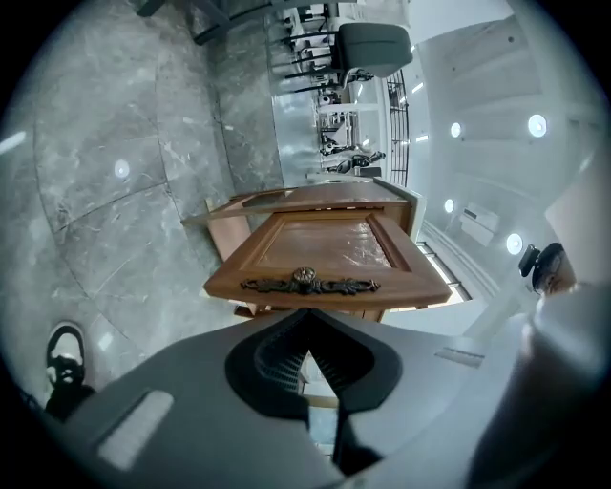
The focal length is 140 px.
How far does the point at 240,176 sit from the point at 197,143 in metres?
0.279

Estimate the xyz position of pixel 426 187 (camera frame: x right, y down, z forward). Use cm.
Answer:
(505.2, -233.1, 490.0)

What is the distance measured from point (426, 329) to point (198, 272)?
157.53 inches

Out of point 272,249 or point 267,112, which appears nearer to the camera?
point 272,249

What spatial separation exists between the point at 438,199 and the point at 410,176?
1541 mm

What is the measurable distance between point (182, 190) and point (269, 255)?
0.524m

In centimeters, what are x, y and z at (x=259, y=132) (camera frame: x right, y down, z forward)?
(-24.1, -55.4, 60.3)

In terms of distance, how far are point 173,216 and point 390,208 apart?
0.707 meters

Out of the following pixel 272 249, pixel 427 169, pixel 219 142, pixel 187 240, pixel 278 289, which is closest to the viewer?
pixel 278 289

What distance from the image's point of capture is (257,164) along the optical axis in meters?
0.683

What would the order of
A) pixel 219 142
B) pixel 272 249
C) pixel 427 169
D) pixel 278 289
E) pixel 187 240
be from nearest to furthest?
pixel 278 289, pixel 272 249, pixel 187 240, pixel 219 142, pixel 427 169

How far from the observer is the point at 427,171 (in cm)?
468.8

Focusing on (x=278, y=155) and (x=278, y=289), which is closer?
(x=278, y=289)

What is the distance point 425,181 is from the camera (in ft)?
15.985

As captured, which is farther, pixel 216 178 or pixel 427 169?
pixel 427 169

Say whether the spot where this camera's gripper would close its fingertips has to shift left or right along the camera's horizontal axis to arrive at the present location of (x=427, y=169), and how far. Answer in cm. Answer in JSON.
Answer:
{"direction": "right", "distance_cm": 504.3}

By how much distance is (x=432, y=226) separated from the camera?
16.256 ft

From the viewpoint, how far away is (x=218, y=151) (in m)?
0.591

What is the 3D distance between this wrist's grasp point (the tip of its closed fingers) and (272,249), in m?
0.146

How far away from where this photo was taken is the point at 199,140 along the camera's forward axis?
1.535 feet

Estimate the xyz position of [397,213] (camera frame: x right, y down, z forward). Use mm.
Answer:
(233, -75, 335)

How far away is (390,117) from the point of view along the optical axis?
381.1cm

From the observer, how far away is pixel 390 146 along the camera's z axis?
4307 millimetres

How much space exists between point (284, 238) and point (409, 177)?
7.317 metres

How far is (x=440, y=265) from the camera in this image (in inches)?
159.68

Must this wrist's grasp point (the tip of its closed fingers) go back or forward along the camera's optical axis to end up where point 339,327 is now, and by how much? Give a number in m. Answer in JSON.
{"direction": "back", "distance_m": 0.032}

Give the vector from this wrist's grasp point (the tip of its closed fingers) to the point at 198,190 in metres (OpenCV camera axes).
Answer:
(-0.472, -0.275, 0.400)
